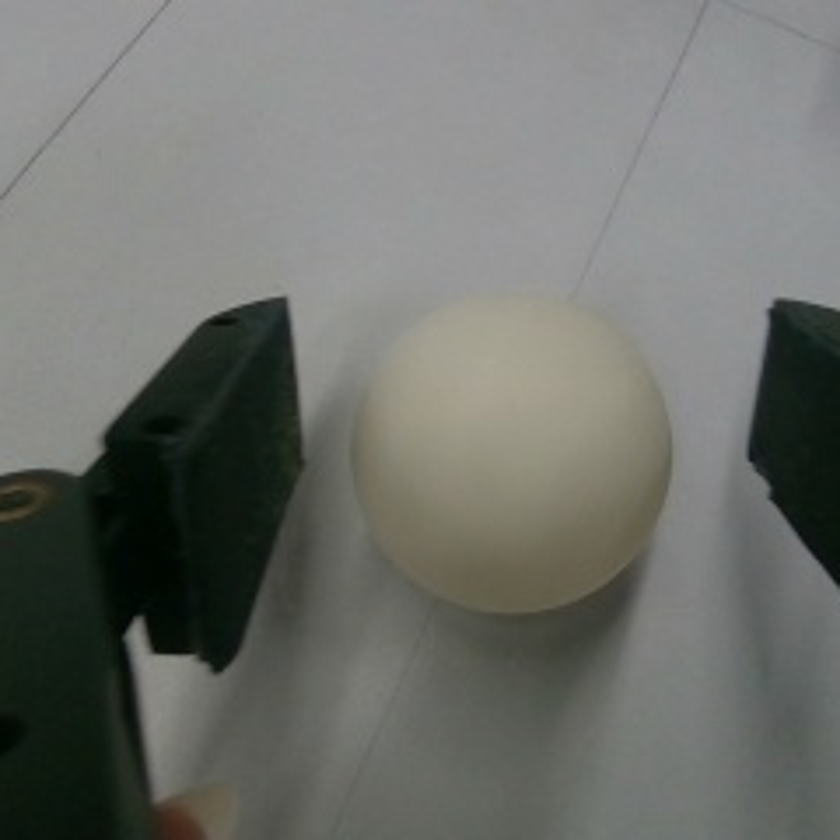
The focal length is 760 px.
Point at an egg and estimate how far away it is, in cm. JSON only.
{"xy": [516, 453], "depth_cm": 8.0}
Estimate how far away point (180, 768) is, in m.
0.098
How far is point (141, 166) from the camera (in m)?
0.128
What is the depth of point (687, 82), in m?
0.152
